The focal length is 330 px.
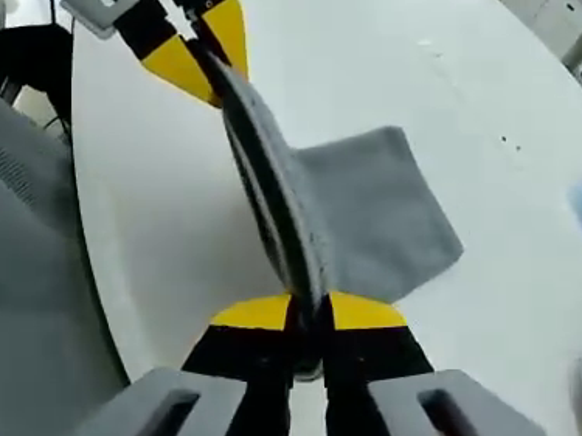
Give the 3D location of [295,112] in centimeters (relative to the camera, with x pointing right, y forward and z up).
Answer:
(0.6, 38.7, 12.9)

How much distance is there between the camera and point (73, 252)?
28.2 cm

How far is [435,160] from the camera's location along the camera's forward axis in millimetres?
398

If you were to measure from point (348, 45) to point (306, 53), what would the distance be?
81 mm

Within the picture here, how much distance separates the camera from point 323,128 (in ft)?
1.264

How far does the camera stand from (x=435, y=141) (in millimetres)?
411

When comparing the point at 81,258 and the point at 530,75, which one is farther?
the point at 530,75

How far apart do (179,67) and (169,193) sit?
0.203 meters

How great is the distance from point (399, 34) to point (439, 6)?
24.8cm

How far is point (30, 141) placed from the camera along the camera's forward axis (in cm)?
26.3

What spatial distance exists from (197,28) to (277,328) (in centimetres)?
14.0

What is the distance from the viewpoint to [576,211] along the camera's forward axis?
16.45 inches

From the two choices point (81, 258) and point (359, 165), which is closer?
point (81, 258)

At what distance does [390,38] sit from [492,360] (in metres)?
0.529

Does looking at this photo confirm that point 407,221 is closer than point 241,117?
No

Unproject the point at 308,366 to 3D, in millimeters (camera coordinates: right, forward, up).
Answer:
(6, 121, -60)

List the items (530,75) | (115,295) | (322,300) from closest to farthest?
(322,300) < (115,295) < (530,75)

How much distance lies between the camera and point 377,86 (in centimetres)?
43.4

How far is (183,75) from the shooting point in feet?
0.449

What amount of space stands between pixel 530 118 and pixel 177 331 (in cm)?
66.0

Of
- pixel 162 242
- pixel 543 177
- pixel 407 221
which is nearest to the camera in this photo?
pixel 162 242

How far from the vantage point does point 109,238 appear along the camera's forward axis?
28.8 cm

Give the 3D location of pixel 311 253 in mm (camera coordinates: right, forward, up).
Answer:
(7, 123, -14)
